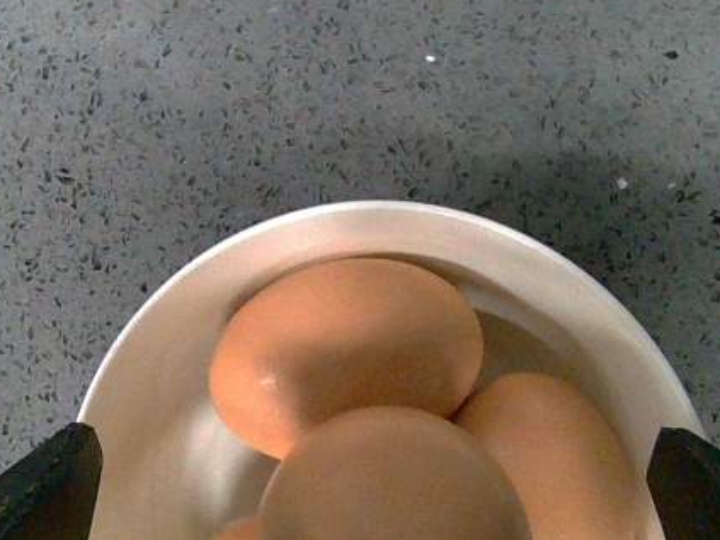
the bowl at pixel [181, 477] depth (from camera) ... 15.3 cm
side shift to align with the bowl at pixel [181, 477] ... Left by 3.7 cm
Wrist-cam up/down from the tool axis toward the bowl at pixel [181, 477] ... Down
